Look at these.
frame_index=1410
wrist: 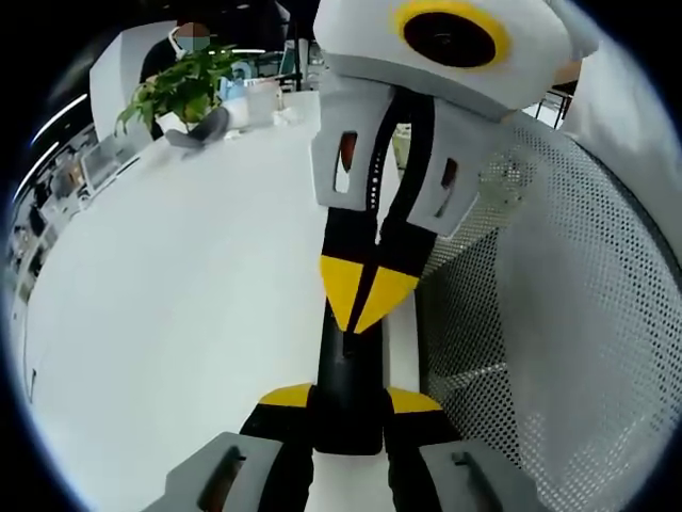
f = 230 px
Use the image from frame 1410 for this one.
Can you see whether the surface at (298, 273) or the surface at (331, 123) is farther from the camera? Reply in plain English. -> Between the surface at (298, 273) and the surface at (331, 123), the one lying at greater depth is the surface at (298, 273).
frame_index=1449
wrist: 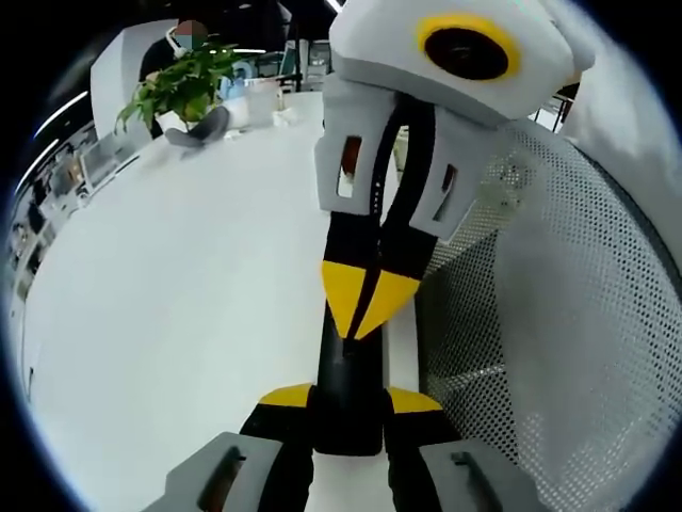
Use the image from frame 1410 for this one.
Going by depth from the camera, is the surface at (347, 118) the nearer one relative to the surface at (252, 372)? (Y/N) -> Y
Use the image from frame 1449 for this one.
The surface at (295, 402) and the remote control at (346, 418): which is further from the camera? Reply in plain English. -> Seen from the camera, of the surface at (295, 402) and the remote control at (346, 418) the further one is the remote control at (346, 418).
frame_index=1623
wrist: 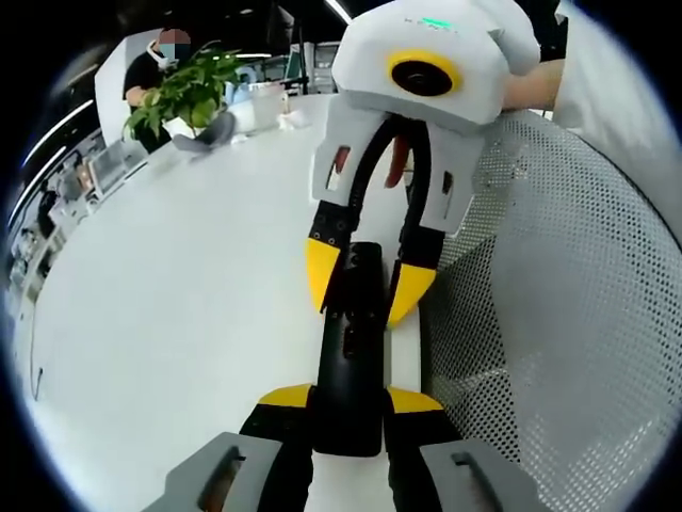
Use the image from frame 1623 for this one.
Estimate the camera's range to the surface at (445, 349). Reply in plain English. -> Looking through the camera, the surface at (445, 349) is about 6.3in away.
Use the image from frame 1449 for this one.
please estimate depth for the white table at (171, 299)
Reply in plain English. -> In camera coordinates, the white table at (171, 299) has a depth of 6.1in.
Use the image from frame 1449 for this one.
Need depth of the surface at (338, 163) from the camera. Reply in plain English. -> The camera sees the surface at (338, 163) at a depth of 3.5in.
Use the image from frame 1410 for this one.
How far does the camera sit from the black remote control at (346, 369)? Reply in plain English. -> From where the picture was taken, the black remote control at (346, 369) is about 5.2in away.
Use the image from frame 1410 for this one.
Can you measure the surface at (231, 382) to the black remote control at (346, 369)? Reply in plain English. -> Measured in 3D, the distance from the surface at (231, 382) to the black remote control at (346, 369) is 3.1in.
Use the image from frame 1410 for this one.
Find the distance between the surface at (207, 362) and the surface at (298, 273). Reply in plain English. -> The estimated distance from the surface at (298, 273) to the surface at (207, 362) is 4.0in.
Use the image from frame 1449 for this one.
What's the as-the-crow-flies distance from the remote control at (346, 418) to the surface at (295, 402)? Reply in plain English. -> As the crow flies, the remote control at (346, 418) to the surface at (295, 402) is 1.8in.
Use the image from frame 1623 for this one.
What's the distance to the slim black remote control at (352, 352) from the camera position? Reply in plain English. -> The distance between the lens and the slim black remote control at (352, 352) is 5.2in.
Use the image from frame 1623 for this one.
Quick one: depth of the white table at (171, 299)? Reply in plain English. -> The distance between the lens and the white table at (171, 299) is 6.4in.
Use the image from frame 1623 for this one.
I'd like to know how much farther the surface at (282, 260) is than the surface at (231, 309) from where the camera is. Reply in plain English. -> From the camera, the surface at (282, 260) is more distant than the surface at (231, 309) by 1.3in.
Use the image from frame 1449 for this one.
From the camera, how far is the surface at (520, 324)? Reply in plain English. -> The distance from the camera to the surface at (520, 324) is 5.2in.
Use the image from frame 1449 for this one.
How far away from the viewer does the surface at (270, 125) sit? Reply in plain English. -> Measured from the camera, the surface at (270, 125) is 17.9in away.
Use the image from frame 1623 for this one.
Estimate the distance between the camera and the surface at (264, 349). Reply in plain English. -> The depth of the surface at (264, 349) is 5.6in.
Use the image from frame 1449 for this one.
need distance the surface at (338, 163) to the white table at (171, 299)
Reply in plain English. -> The distance separating the surface at (338, 163) and the white table at (171, 299) is roughly 7.3in.
